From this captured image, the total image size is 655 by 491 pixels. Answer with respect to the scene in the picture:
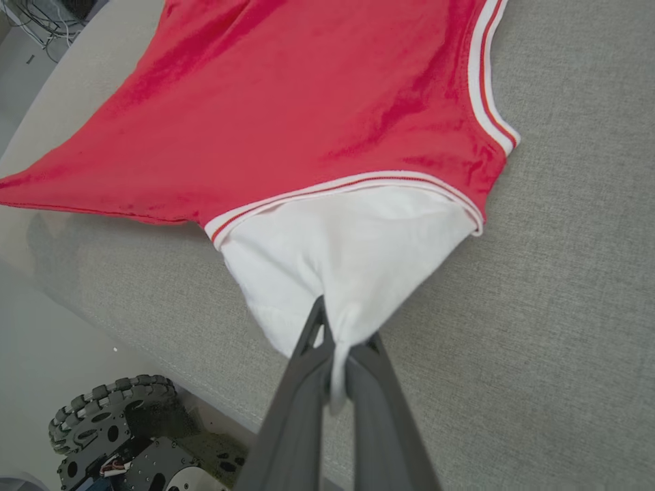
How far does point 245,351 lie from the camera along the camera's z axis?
21.4 cm

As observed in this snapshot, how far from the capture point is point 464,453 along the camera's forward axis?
155 mm

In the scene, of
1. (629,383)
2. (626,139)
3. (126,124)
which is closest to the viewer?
(629,383)

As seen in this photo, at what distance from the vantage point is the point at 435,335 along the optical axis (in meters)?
0.173

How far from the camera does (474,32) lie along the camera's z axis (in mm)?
226

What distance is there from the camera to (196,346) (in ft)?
0.753

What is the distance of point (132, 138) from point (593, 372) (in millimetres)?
365

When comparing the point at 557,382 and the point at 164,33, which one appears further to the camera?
the point at 164,33

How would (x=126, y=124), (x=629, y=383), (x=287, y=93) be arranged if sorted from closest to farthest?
(x=629, y=383)
(x=287, y=93)
(x=126, y=124)

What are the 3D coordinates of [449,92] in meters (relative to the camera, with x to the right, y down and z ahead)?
(0.082, -0.102, 0.221)

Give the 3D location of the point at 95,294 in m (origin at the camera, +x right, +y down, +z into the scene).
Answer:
(-0.194, 0.042, 0.282)

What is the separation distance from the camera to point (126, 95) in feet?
1.070

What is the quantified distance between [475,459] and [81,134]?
0.412 m

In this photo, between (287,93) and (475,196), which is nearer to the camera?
(475,196)

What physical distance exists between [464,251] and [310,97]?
162mm

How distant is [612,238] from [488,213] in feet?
0.188

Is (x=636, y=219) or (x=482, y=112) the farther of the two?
(x=482, y=112)

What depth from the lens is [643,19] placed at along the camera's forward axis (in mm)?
195

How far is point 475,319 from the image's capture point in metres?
0.168

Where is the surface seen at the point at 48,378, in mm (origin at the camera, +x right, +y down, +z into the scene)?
(-754, 361, 900)

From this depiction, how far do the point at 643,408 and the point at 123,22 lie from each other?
656 mm

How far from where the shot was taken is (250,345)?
214mm

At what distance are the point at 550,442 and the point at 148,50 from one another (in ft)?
1.475
